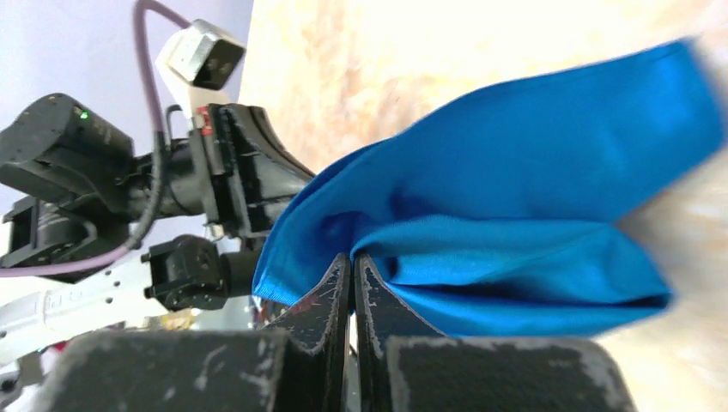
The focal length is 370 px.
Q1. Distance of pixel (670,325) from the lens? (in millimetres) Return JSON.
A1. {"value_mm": 177}

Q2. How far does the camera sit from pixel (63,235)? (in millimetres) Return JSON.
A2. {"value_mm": 287}

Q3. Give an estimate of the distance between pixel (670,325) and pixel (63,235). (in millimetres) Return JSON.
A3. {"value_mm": 401}

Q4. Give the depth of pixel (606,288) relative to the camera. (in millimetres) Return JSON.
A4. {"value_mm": 173}

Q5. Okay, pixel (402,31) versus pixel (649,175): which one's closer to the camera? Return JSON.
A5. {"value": "pixel (649,175)"}

